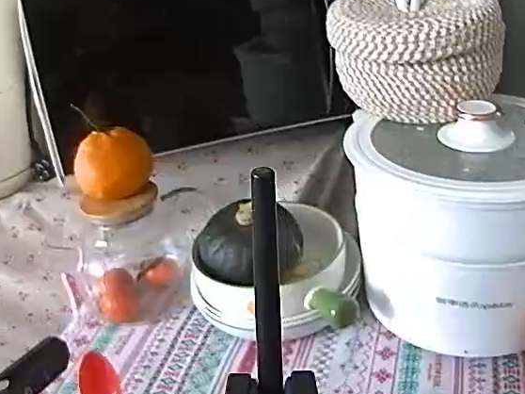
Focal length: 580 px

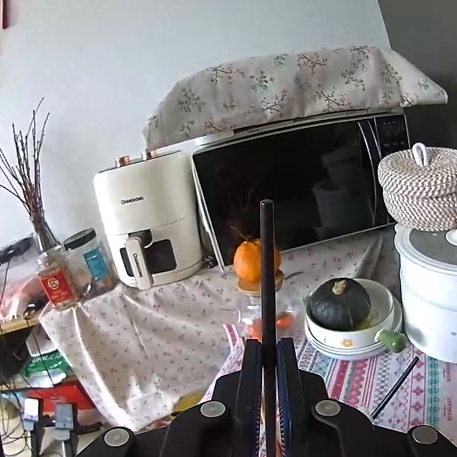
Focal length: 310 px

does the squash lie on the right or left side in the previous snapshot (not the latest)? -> Left.
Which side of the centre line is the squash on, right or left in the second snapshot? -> Right.
